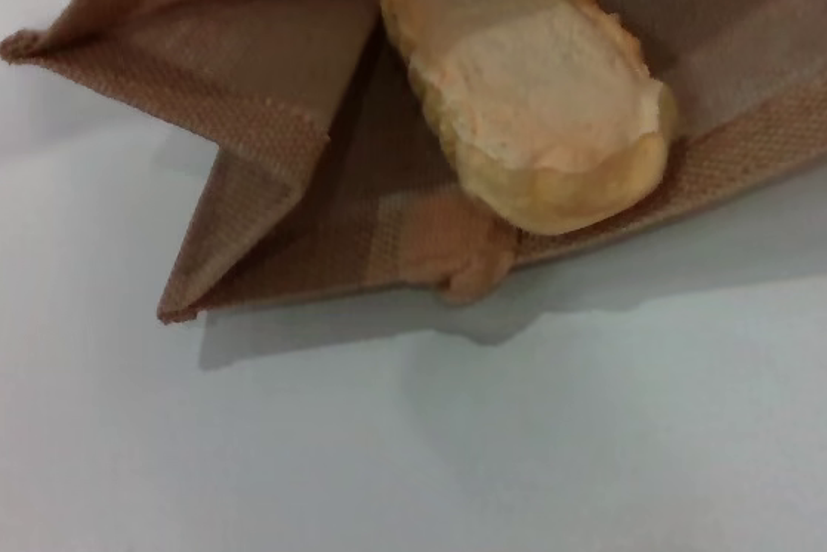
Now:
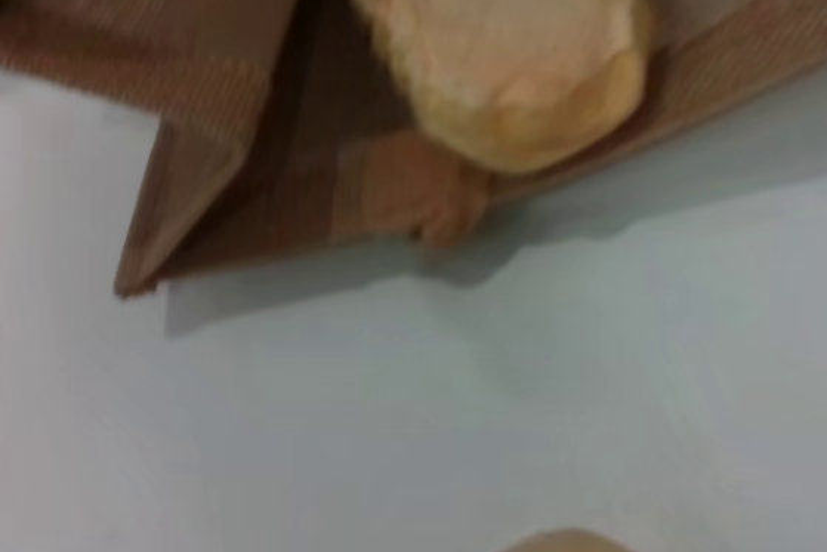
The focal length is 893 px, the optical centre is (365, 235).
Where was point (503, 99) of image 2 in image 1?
[540, 163]
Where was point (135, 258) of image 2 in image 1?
[181, 285]
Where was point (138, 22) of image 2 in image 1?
[217, 69]
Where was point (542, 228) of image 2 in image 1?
[561, 292]
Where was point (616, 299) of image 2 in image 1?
[625, 360]
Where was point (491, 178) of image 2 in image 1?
[520, 238]
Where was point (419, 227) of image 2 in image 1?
[448, 277]
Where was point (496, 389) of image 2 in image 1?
[507, 433]
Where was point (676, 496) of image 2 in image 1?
[669, 543]
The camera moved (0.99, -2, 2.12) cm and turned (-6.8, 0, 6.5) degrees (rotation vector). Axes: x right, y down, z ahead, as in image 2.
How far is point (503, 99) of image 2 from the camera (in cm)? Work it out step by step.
In image 1: (540, 163)
Lens distortion: small
With the camera's turn undone = (540, 163) rotated by (6.8, 0, -6.5) degrees = (528, 35)
Shift in y = 35 - 99 = -64 px
Pixels from centre = 35 - 235 = -200 px
Depth = (focal length × move down - pixels from centre × move ahead) / shift = (893 × (-2) - (-200) × 2.12) / (-64) = (-1786 - (-424)) / (-64) = -1362 / (-64) = 21.3 cm
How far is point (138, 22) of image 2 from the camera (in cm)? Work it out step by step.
In image 1: (217, 69)
Lens distortion: small
With the camera's turn undone = (217, 69) rotated by (6.8, 0, -6.5) degrees = (188, -25)
Shift in x = 188 - 138 = 50 px
Pixels from centre = 188 - 365 = -177 px
Depth = (focal length × move right - pixels from centre × move ahead) / shift = (893 × 0.99 - (-177) × 2.12) / 50 = (884.07 - (-375.24)) / 50 = 1259.31 / 50 = 25.2 cm
